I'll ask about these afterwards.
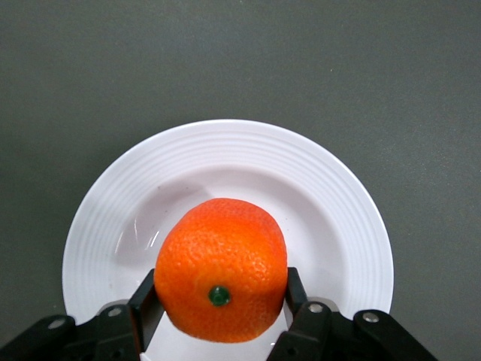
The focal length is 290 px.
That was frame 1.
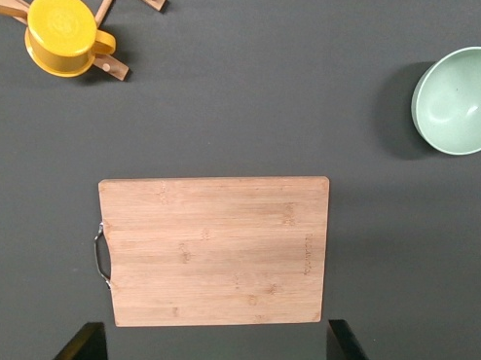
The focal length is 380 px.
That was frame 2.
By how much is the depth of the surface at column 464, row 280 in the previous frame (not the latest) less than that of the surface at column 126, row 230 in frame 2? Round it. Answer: 32 cm.
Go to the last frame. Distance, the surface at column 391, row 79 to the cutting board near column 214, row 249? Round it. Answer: 35 cm.
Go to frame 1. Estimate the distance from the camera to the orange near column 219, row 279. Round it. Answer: 12 cm.
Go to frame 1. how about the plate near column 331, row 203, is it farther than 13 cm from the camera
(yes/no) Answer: Yes.
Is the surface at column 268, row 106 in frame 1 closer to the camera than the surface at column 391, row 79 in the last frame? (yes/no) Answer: Yes.
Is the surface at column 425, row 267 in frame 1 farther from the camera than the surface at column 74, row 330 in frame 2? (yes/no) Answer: No.
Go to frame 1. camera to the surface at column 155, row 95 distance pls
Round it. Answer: 21 cm.
